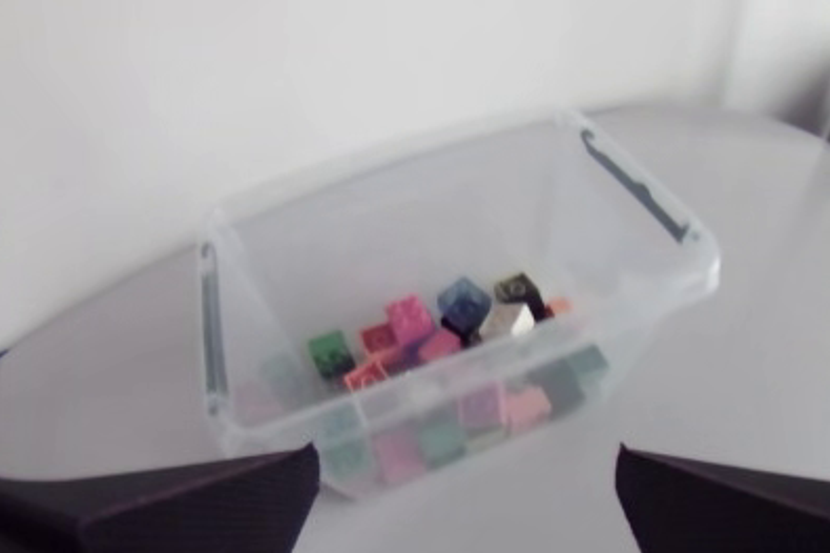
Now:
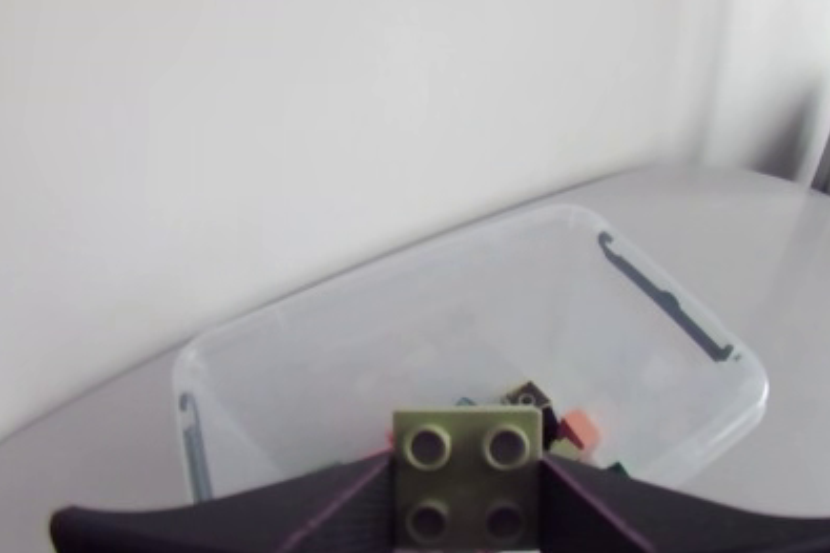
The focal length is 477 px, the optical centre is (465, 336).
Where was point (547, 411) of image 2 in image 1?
[534, 297]
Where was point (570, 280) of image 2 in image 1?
[559, 176]
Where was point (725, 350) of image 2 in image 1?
[684, 228]
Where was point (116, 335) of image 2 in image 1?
[147, 229]
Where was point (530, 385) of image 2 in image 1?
[522, 276]
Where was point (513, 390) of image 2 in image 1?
[507, 278]
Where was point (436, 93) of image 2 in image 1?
[455, 18]
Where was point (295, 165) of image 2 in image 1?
[321, 76]
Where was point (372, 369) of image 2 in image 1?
[374, 240]
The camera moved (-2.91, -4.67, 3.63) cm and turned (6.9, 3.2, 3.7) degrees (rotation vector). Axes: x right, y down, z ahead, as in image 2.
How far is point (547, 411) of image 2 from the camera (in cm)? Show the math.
In image 1: (534, 297)
Lens distortion: small
With the camera's turn undone = (534, 297) rotated by (-6.9, -3.2, -3.7) degrees = (506, 351)
Parallax in y = 351 - 411 = -60 px
Pixels from centre = 351 - 336 = 15 px
Depth = (focal length * move down - pixels from centre * move ahead) / parallax = (477 * (-4.67) - 15 * 3.63) / (-60) = (-2227.59 - 54.45) / (-60) = -2282.04 / (-60) = 38.0 cm
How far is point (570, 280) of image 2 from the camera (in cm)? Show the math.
In image 1: (559, 176)
Lens distortion: too large to triangulate
Depth: about 33.9 cm
